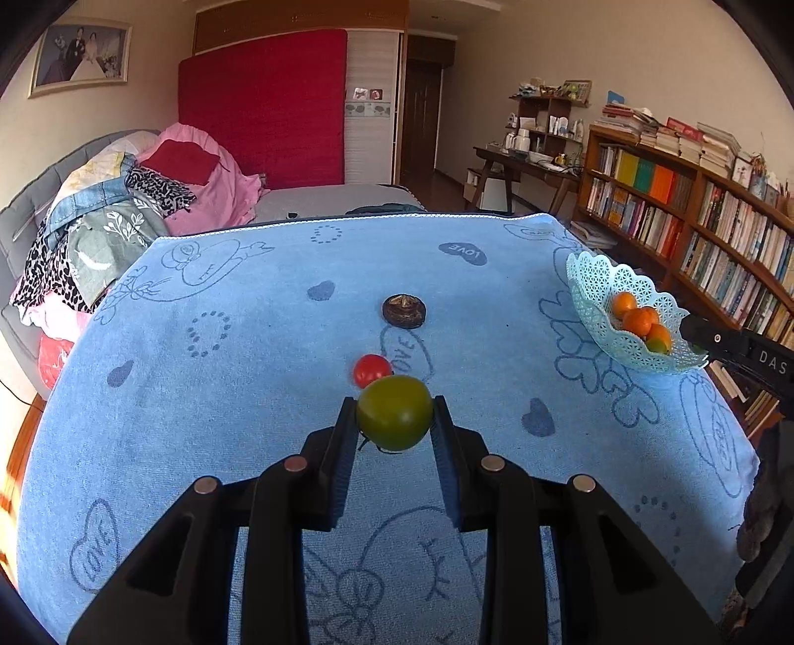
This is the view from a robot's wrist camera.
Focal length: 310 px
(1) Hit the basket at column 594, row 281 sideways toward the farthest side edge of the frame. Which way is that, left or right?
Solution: left
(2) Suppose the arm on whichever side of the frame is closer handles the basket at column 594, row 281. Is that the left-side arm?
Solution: no
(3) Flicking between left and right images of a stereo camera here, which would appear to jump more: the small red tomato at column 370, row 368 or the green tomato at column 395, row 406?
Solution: the green tomato
